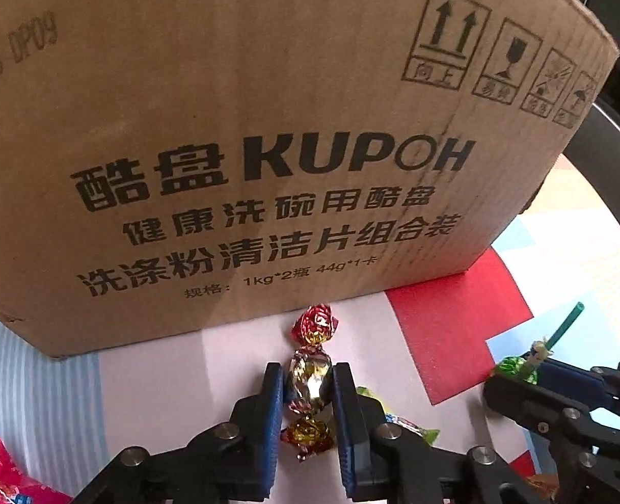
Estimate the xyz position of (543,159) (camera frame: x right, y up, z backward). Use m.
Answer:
(0.088, 0.039, -0.092)

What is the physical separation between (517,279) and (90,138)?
224mm

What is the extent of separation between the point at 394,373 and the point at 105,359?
13.3cm

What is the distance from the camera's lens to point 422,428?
11.4 cm

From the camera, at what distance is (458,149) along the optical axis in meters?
0.079

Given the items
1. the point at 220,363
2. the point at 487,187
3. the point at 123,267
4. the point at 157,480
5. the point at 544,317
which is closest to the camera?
the point at 157,480

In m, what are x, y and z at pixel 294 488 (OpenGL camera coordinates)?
(-0.006, -0.090, -0.095)

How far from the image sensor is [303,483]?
3.80 inches

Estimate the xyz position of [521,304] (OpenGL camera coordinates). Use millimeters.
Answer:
(133, -29, -163)

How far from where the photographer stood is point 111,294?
0.282 ft

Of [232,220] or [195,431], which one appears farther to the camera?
[195,431]

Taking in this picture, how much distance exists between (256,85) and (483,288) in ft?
0.551

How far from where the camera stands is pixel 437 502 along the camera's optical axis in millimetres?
46

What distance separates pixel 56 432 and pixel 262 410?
0.107 meters

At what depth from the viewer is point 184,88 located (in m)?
0.047

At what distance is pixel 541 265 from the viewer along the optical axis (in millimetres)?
188

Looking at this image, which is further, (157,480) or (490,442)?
(490,442)

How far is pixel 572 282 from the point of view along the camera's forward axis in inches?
7.27

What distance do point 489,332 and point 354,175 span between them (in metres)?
0.128

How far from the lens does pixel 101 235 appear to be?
6.6 centimetres

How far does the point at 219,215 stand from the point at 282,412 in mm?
82

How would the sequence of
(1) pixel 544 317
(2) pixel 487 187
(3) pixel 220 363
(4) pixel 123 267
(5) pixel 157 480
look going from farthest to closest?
1. (1) pixel 544 317
2. (3) pixel 220 363
3. (2) pixel 487 187
4. (4) pixel 123 267
5. (5) pixel 157 480
